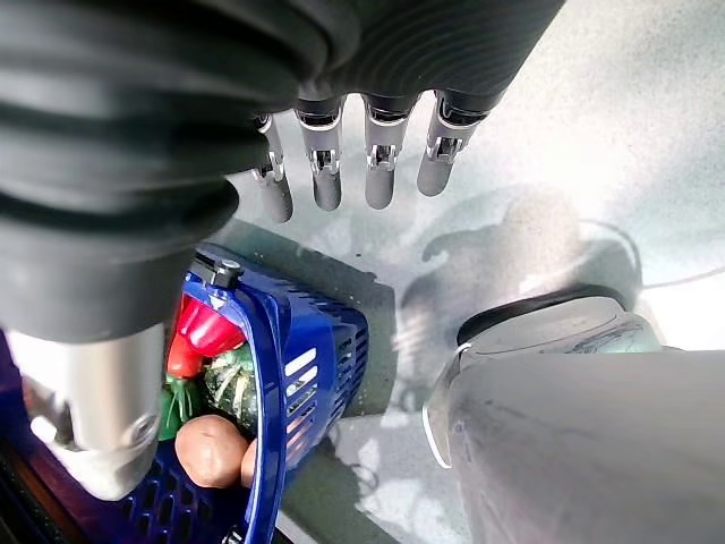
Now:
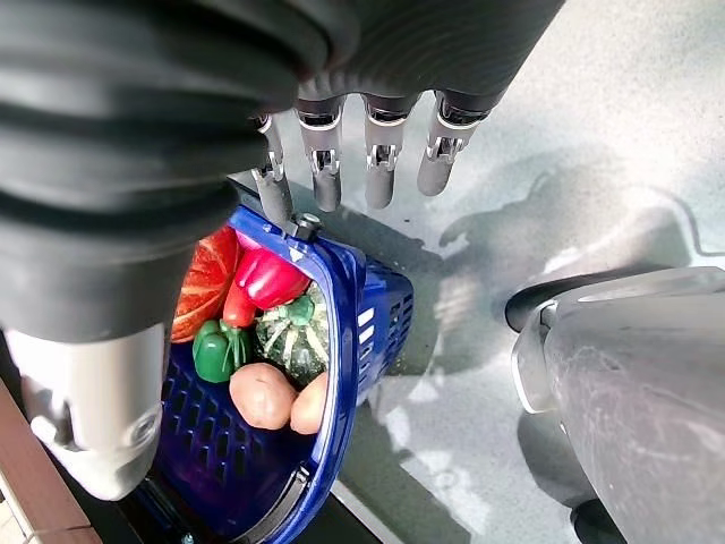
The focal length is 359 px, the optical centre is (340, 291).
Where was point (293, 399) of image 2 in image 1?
[244, 451]
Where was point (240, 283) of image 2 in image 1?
[182, 331]
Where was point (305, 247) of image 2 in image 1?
[224, 294]
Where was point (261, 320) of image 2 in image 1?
[210, 367]
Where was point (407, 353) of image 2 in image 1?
[368, 389]
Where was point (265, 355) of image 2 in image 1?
[216, 405]
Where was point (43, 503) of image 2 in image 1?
out of view
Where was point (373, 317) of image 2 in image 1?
[315, 358]
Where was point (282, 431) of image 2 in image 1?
[231, 488]
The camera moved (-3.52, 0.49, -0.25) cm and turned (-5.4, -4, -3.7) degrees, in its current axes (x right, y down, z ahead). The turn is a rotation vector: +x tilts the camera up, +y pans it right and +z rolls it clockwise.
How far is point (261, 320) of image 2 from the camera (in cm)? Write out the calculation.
Match in image 1: (210, 367)
Lens distortion: small
Corrected for the turn = (210, 367) rotated by (5.4, 4, 3.7) degrees = (236, 324)
Parallax in x = 236 - 261 = -25 px
Pixels from centre = 236 - 340 = -104 px
Depth = (focal length · move right - pixels from centre · move ahead) / parallax = (359 · (-3.52) - (-104) · (-0.25)) / (-25) = (-1263.68 - 26) / (-25) = -1289.68 / (-25) = 51.6 cm
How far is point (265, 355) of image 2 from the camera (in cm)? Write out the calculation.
Match in image 1: (216, 405)
Lens distortion: small
Corrected for the turn = (216, 405) rotated by (5.4, 4, 3.7) degrees = (240, 360)
Parallax in x = 240 - 265 = -25 px
Pixels from centre = 240 - 340 = -100 px
Depth = (focal length · move right - pixels from centre · move ahead) / parallax = (359 · (-3.52) - (-100) · (-0.25)) / (-25) = (-1263.68 - 25) / (-25) = -1288.68 / (-25) = 51.5 cm
